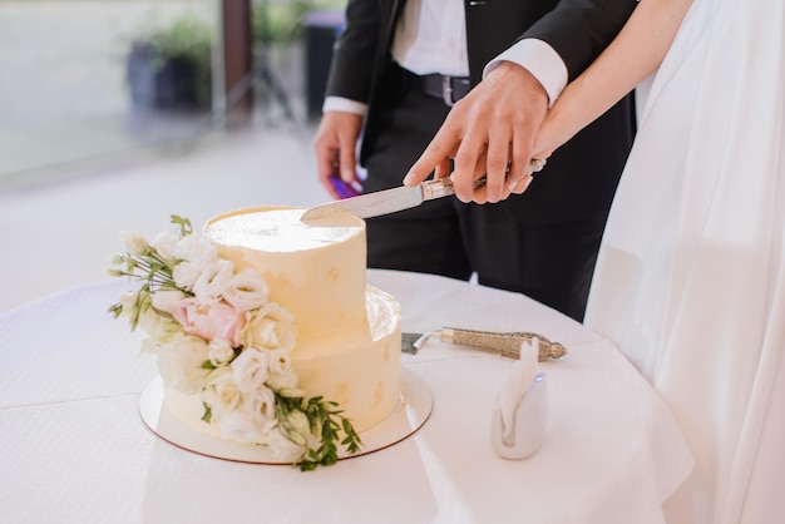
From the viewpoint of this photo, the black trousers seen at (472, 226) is 2.094 metres away.
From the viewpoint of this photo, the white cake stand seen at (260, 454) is 1.420 metres away.
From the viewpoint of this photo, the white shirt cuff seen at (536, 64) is 1.690 metres away.
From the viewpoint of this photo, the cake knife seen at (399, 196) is 1.568 metres away.
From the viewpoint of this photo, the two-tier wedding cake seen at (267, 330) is 1.384 metres away.
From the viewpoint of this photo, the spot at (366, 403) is 1.466 metres away.
